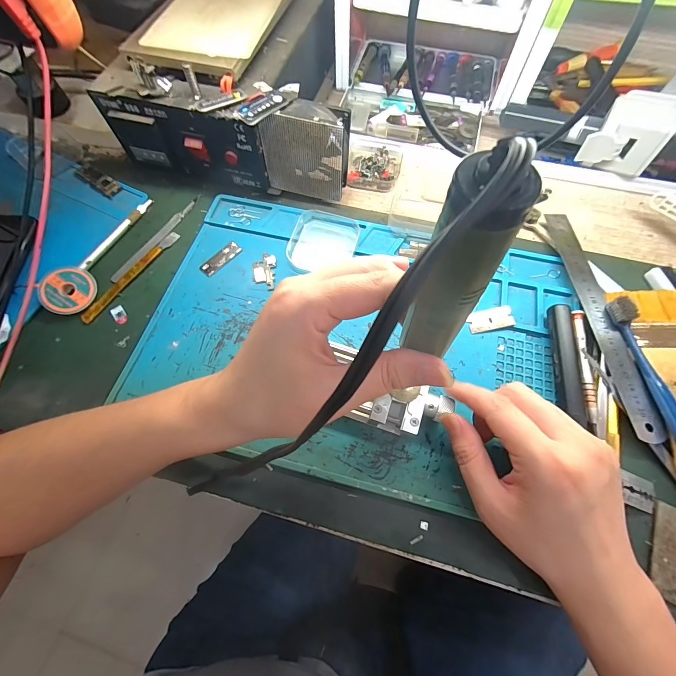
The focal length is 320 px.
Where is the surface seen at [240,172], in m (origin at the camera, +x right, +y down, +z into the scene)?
(-0.100, -0.170, 0.328)

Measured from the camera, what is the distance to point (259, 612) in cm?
38.1

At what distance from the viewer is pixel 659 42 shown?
0.385 metres

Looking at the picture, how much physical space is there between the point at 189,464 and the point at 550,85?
1.869ft

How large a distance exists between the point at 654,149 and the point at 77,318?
0.569 metres

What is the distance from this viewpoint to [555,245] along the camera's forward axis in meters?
0.321

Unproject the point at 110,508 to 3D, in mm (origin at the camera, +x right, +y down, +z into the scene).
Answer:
(-608, 455, 857)

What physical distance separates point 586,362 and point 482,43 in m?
0.456

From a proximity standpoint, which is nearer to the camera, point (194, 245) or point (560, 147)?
point (194, 245)

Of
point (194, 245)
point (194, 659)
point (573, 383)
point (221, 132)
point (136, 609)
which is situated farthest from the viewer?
point (136, 609)

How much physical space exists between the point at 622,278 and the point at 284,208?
33.9 cm

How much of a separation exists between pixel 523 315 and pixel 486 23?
0.313 m

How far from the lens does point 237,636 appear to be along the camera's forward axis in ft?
1.210

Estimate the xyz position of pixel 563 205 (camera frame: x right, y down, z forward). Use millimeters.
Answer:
(245, -145, 349)

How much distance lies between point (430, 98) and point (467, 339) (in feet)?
1.048

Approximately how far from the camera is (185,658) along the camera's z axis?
0.366 m

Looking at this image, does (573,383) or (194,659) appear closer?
(573,383)

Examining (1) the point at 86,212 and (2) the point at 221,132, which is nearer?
(2) the point at 221,132

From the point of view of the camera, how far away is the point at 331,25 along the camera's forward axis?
1.209 feet

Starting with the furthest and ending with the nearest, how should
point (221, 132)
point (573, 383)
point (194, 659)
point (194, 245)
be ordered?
point (194, 659) → point (194, 245) → point (221, 132) → point (573, 383)

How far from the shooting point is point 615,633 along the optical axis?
172 mm

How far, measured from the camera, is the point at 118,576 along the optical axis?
2.813 feet

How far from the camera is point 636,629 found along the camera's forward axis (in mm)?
169
